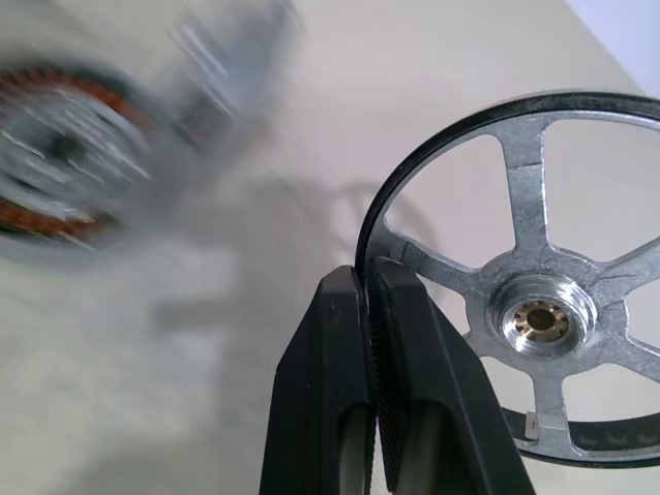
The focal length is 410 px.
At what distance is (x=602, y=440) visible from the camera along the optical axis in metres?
0.098

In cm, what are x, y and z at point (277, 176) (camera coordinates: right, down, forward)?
(-3.0, -4.1, 23.4)

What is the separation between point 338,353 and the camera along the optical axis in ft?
0.211

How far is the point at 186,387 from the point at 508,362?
0.429 ft

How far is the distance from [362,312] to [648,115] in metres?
0.064

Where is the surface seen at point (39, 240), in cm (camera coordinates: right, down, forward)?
(-11.9, -0.3, 16.4)

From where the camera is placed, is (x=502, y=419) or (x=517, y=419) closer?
(x=502, y=419)

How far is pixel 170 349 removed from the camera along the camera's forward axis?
174 mm

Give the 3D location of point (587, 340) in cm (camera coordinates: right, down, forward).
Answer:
(5.6, 2.0, 8.8)

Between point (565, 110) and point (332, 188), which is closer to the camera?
point (565, 110)

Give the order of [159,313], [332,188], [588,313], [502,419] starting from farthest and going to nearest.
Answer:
1. [332,188]
2. [159,313]
3. [588,313]
4. [502,419]

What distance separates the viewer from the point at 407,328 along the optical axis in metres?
0.068

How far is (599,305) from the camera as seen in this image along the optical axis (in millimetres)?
87

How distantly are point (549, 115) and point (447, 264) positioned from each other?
38mm

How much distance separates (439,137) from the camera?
0.088 m

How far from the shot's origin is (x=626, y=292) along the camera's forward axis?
85 millimetres

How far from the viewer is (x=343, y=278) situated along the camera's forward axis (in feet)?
0.279

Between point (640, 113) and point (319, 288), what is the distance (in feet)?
0.224

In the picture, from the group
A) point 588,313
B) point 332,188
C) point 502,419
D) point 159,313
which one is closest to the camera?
point 502,419

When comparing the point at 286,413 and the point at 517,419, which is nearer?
the point at 286,413

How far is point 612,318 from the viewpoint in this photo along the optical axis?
0.285 ft

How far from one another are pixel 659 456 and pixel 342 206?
179 mm

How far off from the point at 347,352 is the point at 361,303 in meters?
0.014
